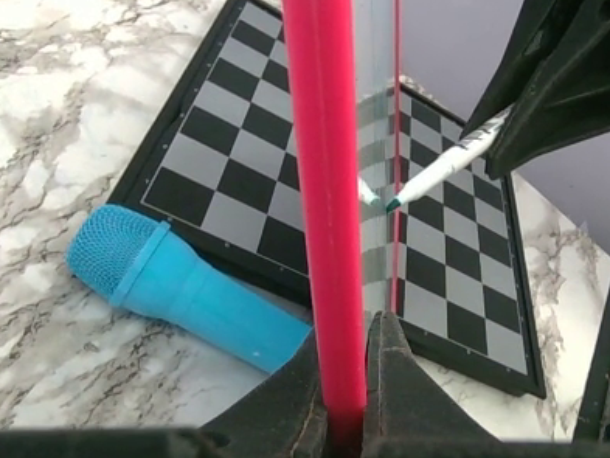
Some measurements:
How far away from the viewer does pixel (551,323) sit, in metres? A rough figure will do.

0.51

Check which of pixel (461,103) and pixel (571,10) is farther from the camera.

pixel (461,103)

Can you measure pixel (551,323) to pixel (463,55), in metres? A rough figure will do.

0.34

